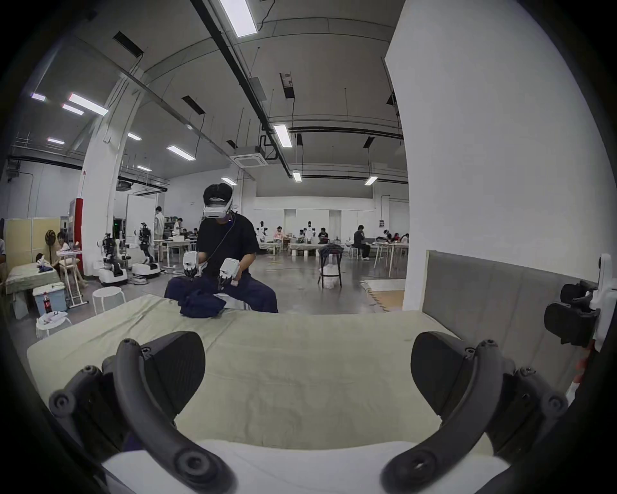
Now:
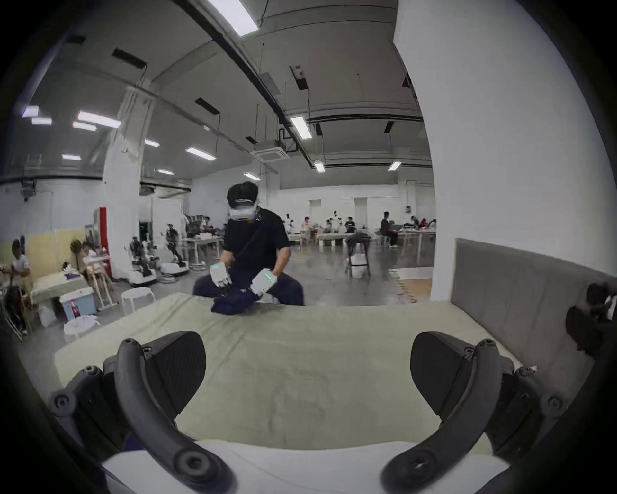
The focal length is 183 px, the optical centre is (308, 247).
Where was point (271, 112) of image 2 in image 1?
[255, 118]
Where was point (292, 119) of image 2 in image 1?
[275, 126]
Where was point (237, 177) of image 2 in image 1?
[214, 180]
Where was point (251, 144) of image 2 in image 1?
[231, 148]
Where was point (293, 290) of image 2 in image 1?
[266, 297]
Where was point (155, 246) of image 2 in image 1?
[128, 245]
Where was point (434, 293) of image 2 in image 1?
[406, 303]
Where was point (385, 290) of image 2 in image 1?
[357, 301]
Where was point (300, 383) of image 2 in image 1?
[275, 389]
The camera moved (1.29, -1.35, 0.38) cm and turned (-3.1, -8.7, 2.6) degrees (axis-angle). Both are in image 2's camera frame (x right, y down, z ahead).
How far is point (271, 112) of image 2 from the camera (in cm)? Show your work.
Match in image 1: (255, 118)
Lens distortion: too large to triangulate
Depth by eye ≈ 557.3 cm
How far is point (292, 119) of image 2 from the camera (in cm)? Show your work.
Match in image 1: (275, 126)
Lens distortion: too large to triangulate
Depth by eye ≈ 356.9 cm
